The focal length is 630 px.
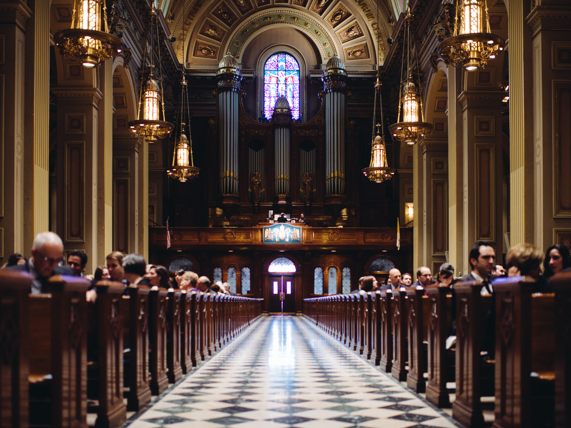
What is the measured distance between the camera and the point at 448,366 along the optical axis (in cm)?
559

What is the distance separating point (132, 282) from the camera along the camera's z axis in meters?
5.78

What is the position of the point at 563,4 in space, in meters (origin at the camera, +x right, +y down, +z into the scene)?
(4.05, -3.05, 9.19)

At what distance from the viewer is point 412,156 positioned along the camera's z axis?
2363 cm

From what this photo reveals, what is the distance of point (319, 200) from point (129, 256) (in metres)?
19.9

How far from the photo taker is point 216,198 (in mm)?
25218

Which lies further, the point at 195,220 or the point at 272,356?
the point at 195,220

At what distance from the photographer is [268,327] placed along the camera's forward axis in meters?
17.4

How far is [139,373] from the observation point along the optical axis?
5221 millimetres

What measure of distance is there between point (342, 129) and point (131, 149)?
994 cm

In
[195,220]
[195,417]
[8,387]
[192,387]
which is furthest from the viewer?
[195,220]

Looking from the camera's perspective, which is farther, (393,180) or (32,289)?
(393,180)

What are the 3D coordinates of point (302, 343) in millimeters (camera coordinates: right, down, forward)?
(317, 2441, 11920)

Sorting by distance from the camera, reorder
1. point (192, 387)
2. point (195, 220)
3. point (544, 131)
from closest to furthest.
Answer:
1. point (192, 387)
2. point (544, 131)
3. point (195, 220)

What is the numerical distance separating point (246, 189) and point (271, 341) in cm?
1375

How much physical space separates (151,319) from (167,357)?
1.05 m

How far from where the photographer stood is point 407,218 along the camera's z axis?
24038 millimetres

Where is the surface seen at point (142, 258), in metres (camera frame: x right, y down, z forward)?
(-1.27, 0.39, 5.61)

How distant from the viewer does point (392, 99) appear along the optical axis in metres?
24.4

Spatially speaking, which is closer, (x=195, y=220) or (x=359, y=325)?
(x=359, y=325)

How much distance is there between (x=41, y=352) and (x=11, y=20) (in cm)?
694

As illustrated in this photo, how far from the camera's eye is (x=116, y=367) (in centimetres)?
458

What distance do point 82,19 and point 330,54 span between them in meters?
19.2
